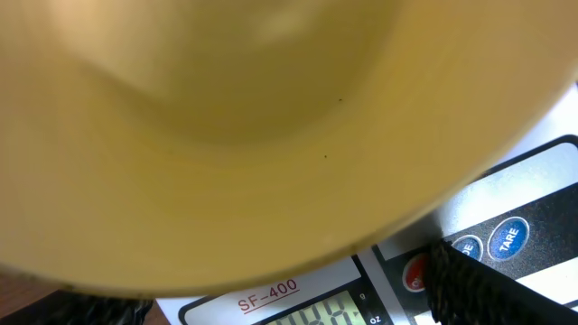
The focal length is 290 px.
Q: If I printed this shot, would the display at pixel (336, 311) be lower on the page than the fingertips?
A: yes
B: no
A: A
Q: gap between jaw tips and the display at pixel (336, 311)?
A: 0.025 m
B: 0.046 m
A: A
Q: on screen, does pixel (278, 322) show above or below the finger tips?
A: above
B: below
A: B
